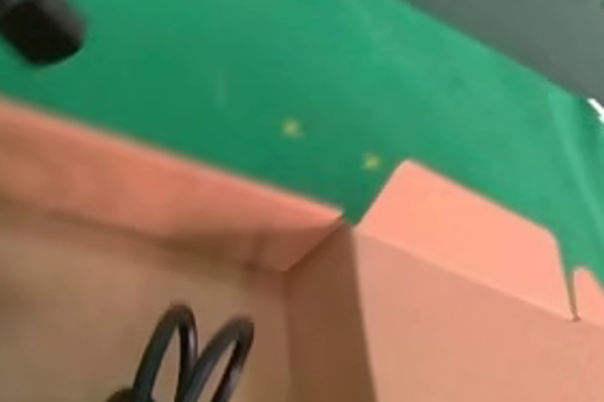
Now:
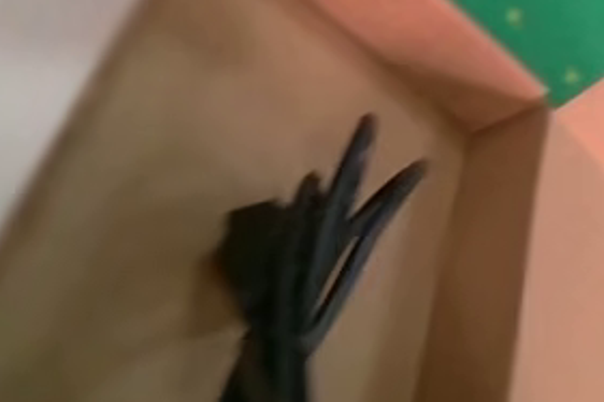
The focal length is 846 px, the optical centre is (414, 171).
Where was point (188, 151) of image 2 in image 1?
out of view
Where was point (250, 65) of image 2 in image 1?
[19, 313]
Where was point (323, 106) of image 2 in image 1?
[116, 318]
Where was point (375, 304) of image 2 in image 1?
out of view
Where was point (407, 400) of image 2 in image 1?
out of view
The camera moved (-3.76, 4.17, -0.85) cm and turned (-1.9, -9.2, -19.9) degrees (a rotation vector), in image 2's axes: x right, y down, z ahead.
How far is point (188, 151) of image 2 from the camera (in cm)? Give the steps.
Same point in image 1: out of view, so can't triangulate
Depth ~ 31.1 cm
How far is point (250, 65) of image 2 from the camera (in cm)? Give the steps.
Same point in image 1: (19, 313)
Lens distortion: small
Without the rotation = (19, 313) rotated by (1.9, 9.2, 19.9) degrees = (155, 166)
Shift in y = 166 - 65 = 101 px
Pixels from centre = 166 - 171 = -5 px
Depth = (focal length * move down - pixels from centre * move ahead) / shift = (846 * 4.17 - (-5) * (-0.85)) / 101 = (3527.82 - 4.25) / 101 = 3523.57 / 101 = 34.9 cm
